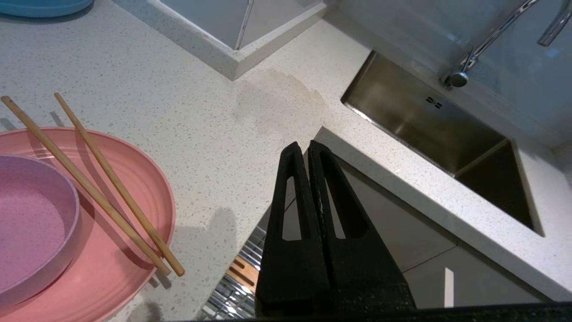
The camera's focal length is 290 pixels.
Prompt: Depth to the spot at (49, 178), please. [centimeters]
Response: 24.4 centimeters

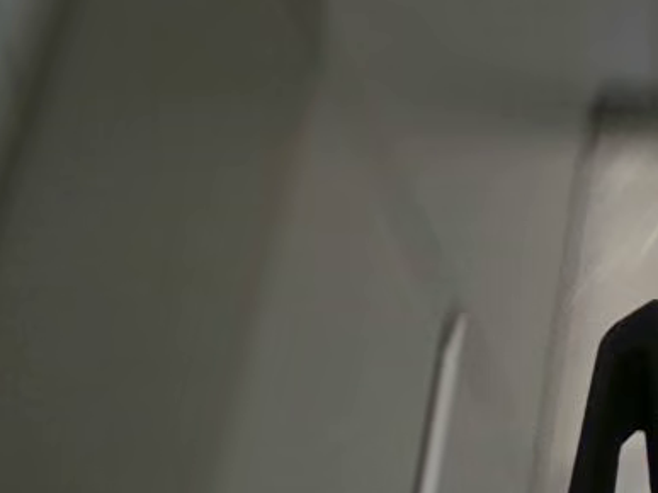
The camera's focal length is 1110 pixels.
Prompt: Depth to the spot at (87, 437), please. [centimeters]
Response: 24.8 centimeters

